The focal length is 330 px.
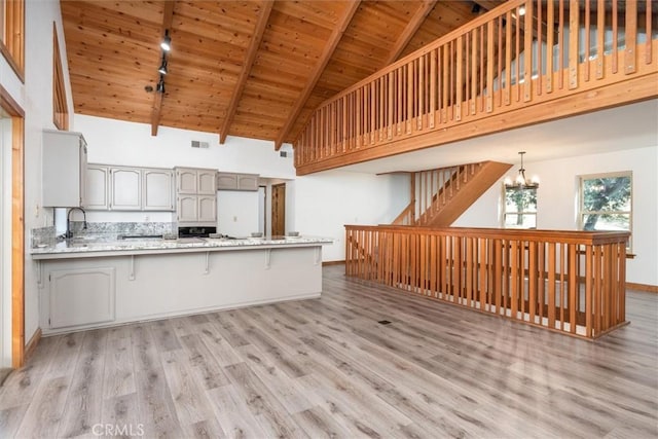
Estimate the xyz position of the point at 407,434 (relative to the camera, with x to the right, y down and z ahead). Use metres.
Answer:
(0.46, 1.27, 1.95)

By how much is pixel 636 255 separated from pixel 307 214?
6585mm

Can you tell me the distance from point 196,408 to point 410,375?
160 centimetres

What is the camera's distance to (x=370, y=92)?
587 centimetres

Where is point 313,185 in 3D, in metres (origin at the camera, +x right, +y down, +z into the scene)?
(-0.41, -0.87, 8.51)

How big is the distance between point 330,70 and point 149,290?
5.04 m

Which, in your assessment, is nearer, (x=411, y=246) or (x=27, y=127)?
(x=27, y=127)

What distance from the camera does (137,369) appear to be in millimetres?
2742

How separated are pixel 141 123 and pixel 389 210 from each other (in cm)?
659

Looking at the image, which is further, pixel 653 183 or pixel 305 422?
pixel 653 183

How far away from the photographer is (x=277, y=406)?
2.23 m

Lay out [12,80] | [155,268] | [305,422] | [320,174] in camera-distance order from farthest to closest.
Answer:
1. [320,174]
2. [155,268]
3. [12,80]
4. [305,422]

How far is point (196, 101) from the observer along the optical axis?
6418mm

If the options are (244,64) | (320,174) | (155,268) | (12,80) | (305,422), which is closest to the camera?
(305,422)

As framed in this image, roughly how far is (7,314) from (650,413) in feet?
15.8

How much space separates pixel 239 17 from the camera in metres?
5.10

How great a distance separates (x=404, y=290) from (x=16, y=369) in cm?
491

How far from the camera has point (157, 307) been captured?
4027mm

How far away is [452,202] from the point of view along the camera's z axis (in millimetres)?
6797

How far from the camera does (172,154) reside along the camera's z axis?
689 cm

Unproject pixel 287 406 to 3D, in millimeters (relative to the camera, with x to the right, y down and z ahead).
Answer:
(-281, 1261, 2232)

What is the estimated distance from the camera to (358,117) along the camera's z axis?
606 cm
